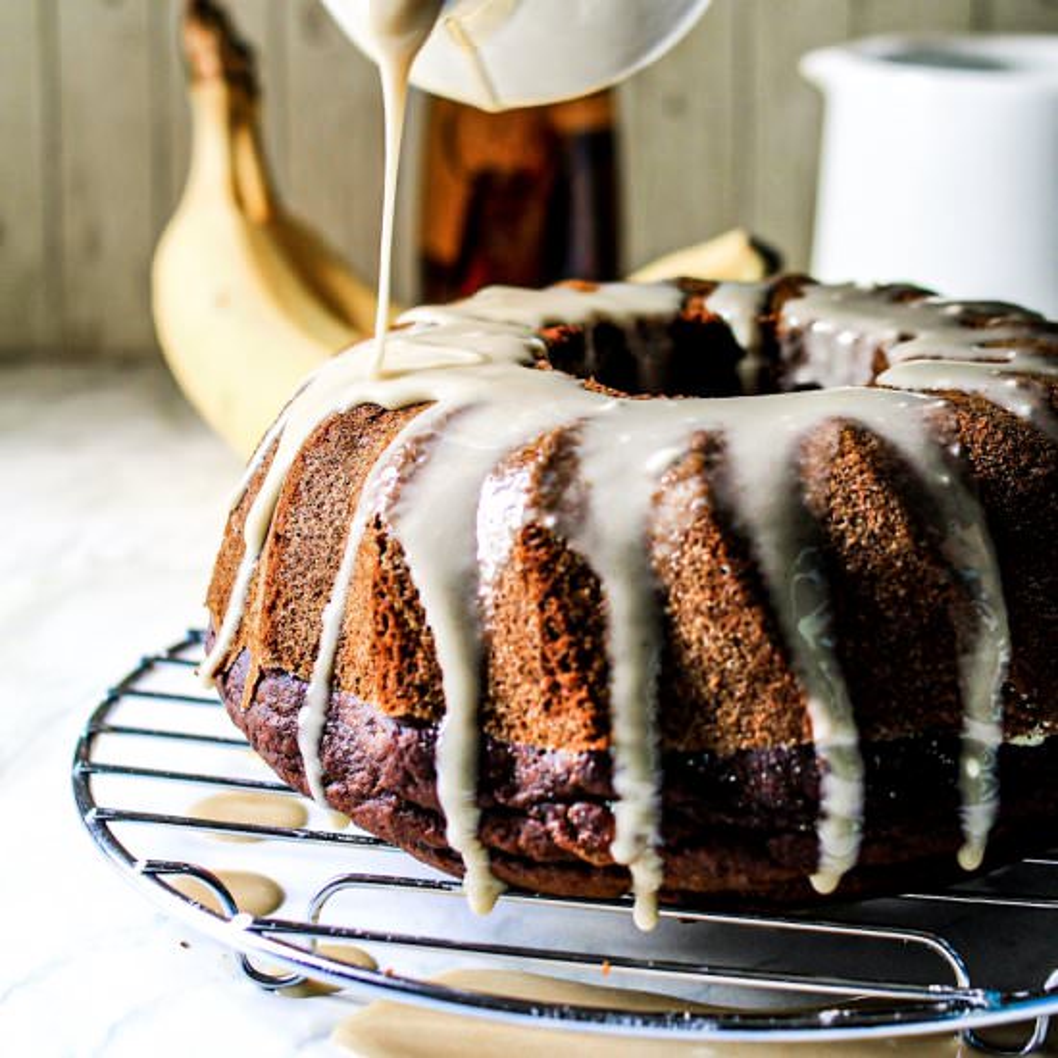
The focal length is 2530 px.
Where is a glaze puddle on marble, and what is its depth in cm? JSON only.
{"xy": [251, 812], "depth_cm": 64.4}
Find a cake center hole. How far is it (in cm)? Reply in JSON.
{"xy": [654, 358], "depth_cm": 67.7}
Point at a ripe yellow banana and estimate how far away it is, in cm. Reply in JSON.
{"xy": [714, 260], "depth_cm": 85.1}
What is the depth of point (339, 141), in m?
1.125
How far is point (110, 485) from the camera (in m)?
0.945
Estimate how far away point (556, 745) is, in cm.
55.1
